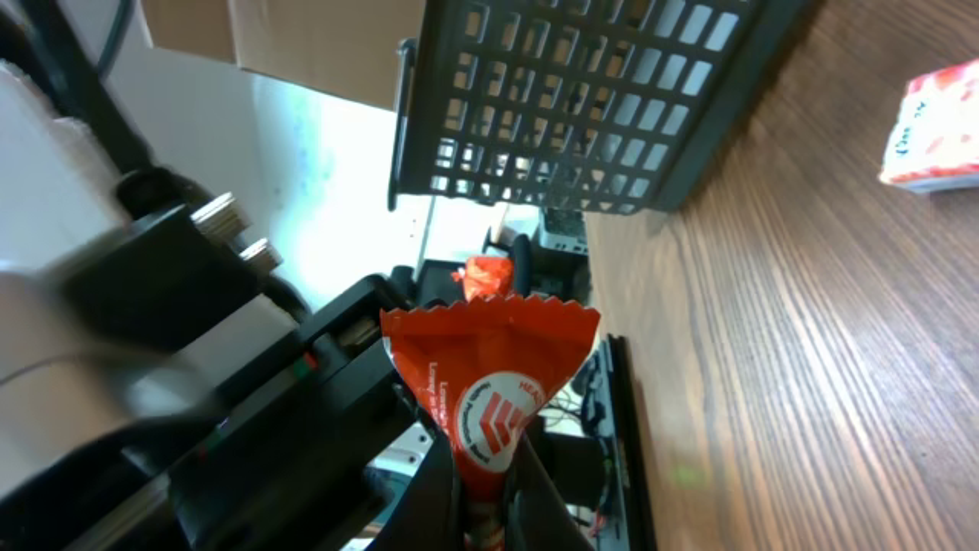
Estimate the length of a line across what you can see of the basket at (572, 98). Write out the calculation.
Actual size ≈ 28.5 cm
Edges: (396, 107), (744, 107)
Size in the image = 744 - 396 = 348 px
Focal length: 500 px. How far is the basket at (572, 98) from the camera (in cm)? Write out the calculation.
Distance = focal length * actual size / size in the image = 500 * 28.5 / 348 = 40.9 cm
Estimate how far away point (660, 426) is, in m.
0.438
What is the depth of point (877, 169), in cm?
27.3
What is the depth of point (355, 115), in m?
2.656
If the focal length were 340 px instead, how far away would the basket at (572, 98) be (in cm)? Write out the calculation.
Distance = focal length * actual size / size in the image = 340 * 28.5 / 348 = 27.8 cm
